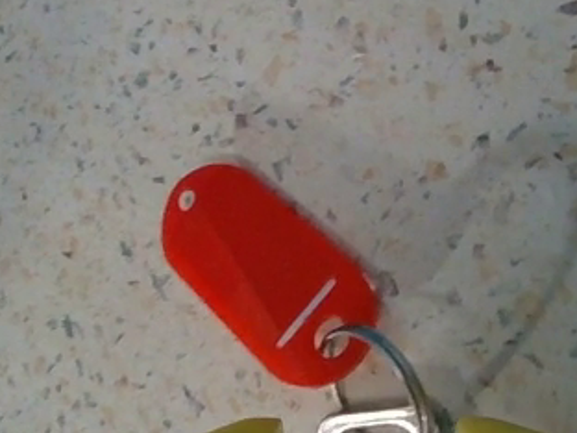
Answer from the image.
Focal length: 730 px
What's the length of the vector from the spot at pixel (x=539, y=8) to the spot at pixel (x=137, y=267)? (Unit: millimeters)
~94 millimeters.
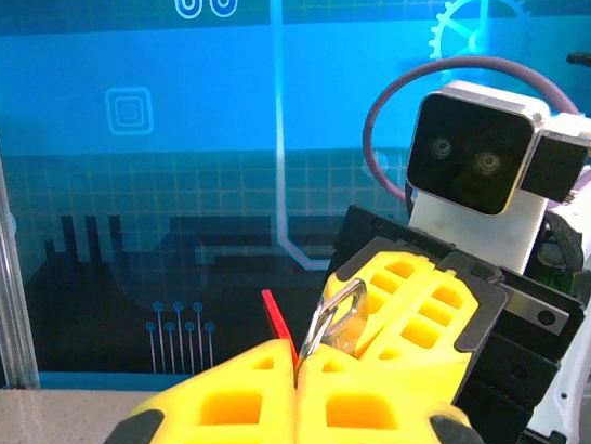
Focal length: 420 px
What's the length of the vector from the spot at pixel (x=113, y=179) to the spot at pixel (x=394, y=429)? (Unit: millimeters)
~725 millimeters.
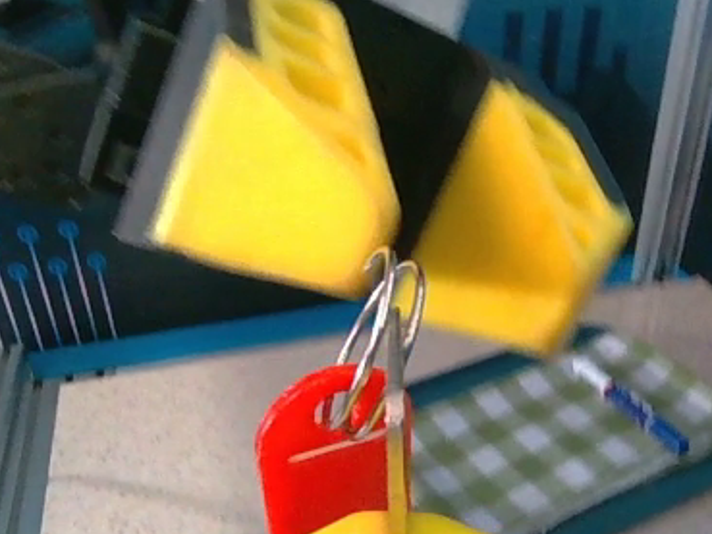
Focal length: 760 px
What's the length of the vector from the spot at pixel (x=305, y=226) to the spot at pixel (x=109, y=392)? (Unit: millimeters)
~661 millimeters.
